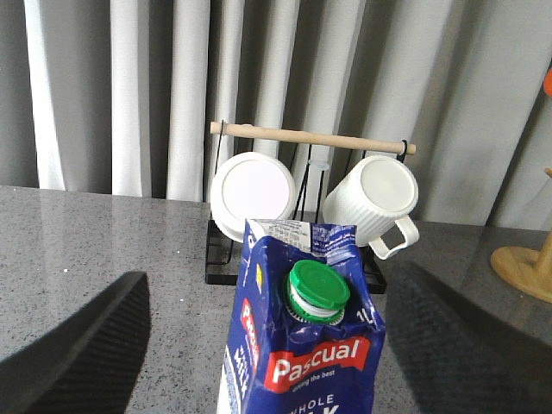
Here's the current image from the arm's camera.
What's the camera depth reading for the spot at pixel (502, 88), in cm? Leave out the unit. 65.0
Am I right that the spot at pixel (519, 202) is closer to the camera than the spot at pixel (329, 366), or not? no
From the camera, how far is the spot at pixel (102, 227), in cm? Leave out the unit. 58.1
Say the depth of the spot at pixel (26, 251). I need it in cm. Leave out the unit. 51.1
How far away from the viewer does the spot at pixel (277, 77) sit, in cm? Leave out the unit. 61.5
